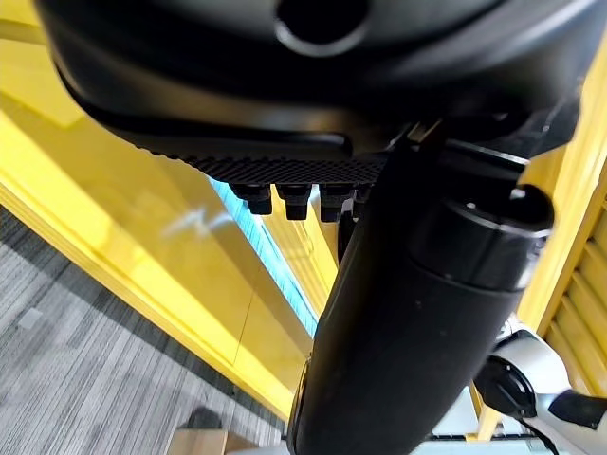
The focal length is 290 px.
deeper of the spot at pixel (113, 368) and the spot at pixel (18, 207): The spot at pixel (113, 368)
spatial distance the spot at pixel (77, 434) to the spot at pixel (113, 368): 137 mm
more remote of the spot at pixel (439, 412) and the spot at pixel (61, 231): The spot at pixel (61, 231)
